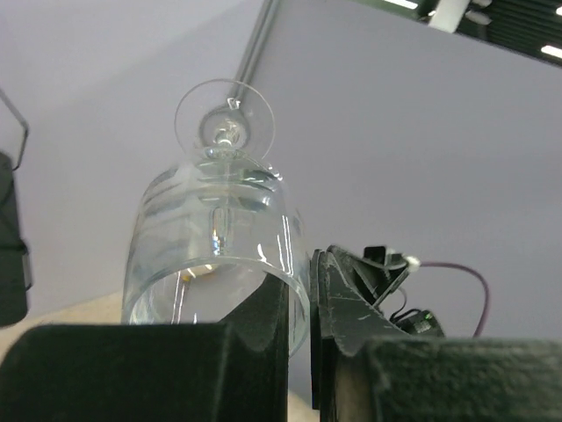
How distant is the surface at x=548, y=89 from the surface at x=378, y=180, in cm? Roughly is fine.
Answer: Around 38 centimeters.
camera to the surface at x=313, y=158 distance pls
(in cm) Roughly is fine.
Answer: Around 96 centimeters.
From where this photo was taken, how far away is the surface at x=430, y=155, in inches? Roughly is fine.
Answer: Around 32 inches.
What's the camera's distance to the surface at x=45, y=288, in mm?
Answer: Around 886 millimeters.
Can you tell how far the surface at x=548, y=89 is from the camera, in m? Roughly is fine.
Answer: Around 0.69 meters.
